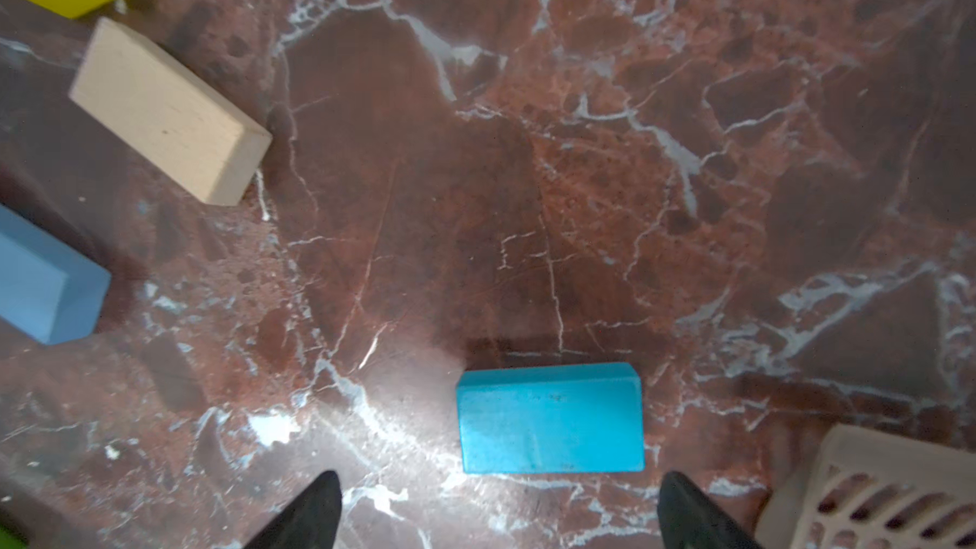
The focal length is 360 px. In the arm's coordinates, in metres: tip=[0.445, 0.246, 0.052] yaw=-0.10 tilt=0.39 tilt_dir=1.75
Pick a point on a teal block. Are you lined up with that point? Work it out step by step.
Teal block: pixel (549, 419)
Spot straight below the gripper: (510, 431)
Offset right in the picture ≈ 0.014 m
Offset up in the picture ≈ 0.004 m
Picture right, in the arm's axes = (cos(yaw), sin(yaw)) = (cos(-0.10), sin(-0.10)) = (0.995, -0.100)
Picture up, in the arm's axes = (-sin(yaw), cos(yaw)) = (0.100, 0.995)
Move = offset right × picture right + offset up × picture up = 0.014 × (0.995, -0.100) + 0.004 × (0.100, 0.995) = (0.014, 0.003) m
New position = tip + move = (0.445, 0.246) + (0.014, 0.003) = (0.459, 0.249) m
Length of the move = √(0.014² + 0.003²) = 0.014 m
Lined up (within 0.02 m)? 0.014 < 0.02, so yes
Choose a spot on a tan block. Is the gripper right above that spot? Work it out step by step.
Tan block: pixel (165, 112)
Spot straight below the gripper: (510, 431)
Offset right in the picture ≈ -0.116 m
Offset up in the picture ≈ 0.099 m
Picture right, in the arm's axes = (cos(yaw), sin(yaw)) = (cos(-0.10), sin(-0.10)) = (0.995, -0.100)
Picture up, in the arm's axes = (-sin(yaw), cos(yaw)) = (0.100, 0.995)
Move = offset right × picture right + offset up × picture up = -0.116 × (0.995, -0.100) + 0.099 × (0.100, 0.995) = (-0.106, 0.110) m
New position = tip + move = (0.445, 0.246) + (-0.106, 0.110) = (0.339, 0.356) m
Length of the move = √((-0.106)² + 0.110²) = 0.153 m
Lined up (within 0.02 m)? 0.153 ≥ 0.02, so no
